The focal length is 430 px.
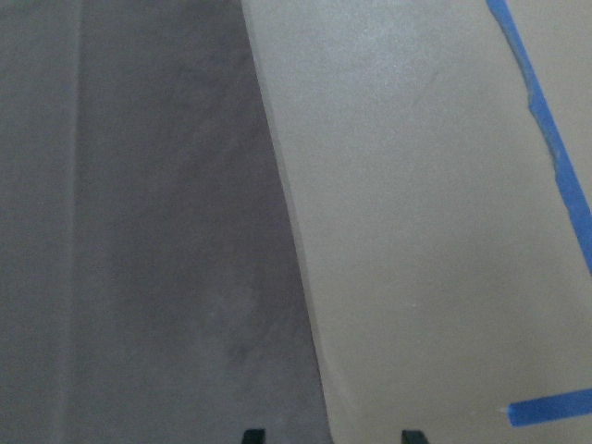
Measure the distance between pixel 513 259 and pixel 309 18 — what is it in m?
0.179

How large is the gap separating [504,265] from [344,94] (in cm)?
12.3

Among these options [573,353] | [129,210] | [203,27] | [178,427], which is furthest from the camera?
[203,27]

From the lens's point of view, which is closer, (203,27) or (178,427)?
(178,427)

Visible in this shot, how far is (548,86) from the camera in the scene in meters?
0.223

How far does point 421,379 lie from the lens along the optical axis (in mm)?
199

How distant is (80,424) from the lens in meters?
0.222

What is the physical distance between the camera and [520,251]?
0.206m

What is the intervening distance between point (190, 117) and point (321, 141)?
0.082 meters

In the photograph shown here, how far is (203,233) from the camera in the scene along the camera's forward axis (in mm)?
236

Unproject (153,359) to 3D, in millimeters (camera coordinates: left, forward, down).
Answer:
(75, 224, 73)

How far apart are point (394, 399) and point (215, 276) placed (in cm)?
10.8

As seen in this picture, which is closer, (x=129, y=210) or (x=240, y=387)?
(x=240, y=387)

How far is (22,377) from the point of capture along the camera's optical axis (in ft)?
0.766

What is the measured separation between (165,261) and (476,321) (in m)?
0.163

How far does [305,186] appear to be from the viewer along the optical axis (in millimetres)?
233

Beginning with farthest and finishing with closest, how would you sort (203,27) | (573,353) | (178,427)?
(203,27)
(178,427)
(573,353)

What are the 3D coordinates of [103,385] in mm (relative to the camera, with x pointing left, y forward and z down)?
(102, 225, 87)

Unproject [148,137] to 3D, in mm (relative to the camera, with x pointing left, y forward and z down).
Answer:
(90, 258, -50)

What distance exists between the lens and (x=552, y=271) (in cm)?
20.1

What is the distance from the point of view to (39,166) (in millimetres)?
266

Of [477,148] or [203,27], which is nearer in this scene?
[477,148]

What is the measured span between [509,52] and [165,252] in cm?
21.7
